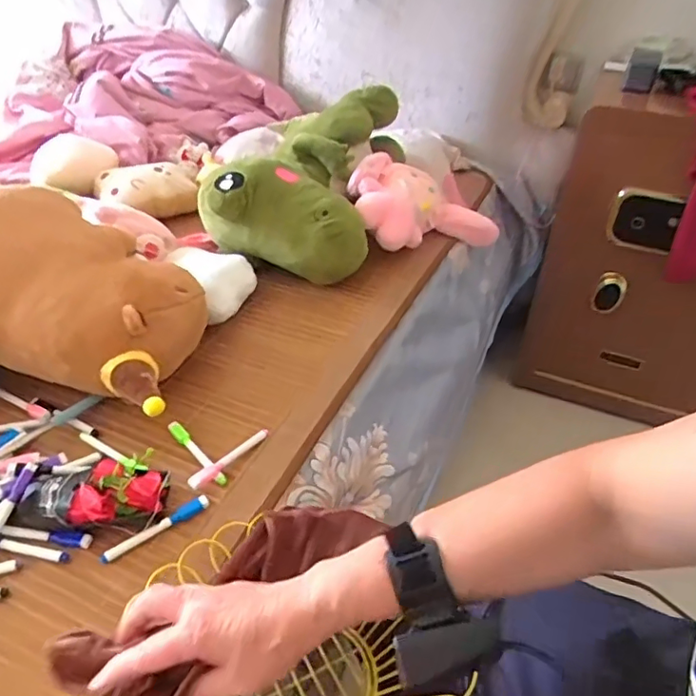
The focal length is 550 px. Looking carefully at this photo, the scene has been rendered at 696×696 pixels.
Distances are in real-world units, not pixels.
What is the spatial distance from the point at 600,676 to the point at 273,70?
1436 mm

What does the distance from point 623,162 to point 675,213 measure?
15.0 centimetres

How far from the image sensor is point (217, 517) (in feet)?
1.949

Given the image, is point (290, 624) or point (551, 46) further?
point (551, 46)

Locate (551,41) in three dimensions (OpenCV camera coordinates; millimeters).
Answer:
(504, -757, 1369)

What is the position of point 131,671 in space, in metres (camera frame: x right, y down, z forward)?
(-0.142, 0.212, 0.362)

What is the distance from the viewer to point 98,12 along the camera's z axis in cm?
150.5

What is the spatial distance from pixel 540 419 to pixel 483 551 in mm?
1095

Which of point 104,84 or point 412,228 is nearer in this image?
point 412,228

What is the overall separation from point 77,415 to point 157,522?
0.206 m

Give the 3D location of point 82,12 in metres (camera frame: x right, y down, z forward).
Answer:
(-0.721, -0.909, 1.520)

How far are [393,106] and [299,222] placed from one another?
1.146ft

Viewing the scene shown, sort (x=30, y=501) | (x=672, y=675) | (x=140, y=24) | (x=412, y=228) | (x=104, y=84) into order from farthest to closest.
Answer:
1. (x=140, y=24)
2. (x=104, y=84)
3. (x=412, y=228)
4. (x=30, y=501)
5. (x=672, y=675)

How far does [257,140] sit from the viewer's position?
1.247m

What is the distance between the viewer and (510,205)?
1290 millimetres

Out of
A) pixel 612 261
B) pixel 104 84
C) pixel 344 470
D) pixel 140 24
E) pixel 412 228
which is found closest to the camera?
pixel 344 470

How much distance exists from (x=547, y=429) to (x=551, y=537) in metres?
1.080

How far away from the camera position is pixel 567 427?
54.12 inches

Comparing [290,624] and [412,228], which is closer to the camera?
[290,624]

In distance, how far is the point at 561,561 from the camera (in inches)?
14.37

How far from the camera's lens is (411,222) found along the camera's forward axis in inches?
39.42

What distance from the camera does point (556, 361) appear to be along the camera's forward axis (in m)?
1.345

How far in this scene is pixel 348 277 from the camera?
92.6cm
